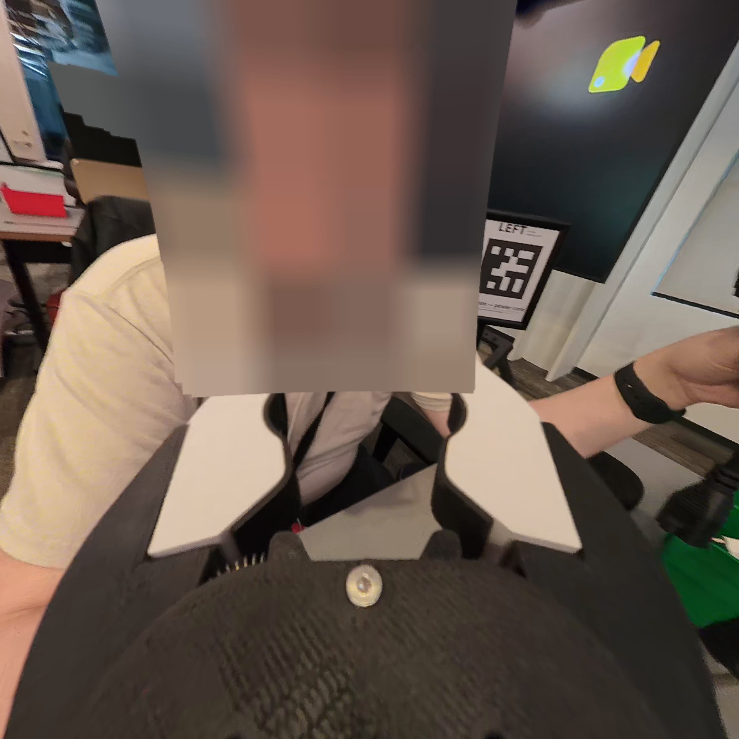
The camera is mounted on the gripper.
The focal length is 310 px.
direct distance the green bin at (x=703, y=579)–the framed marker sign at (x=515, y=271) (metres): 0.75
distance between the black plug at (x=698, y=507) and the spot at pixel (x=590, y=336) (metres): 2.72
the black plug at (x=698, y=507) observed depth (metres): 0.27
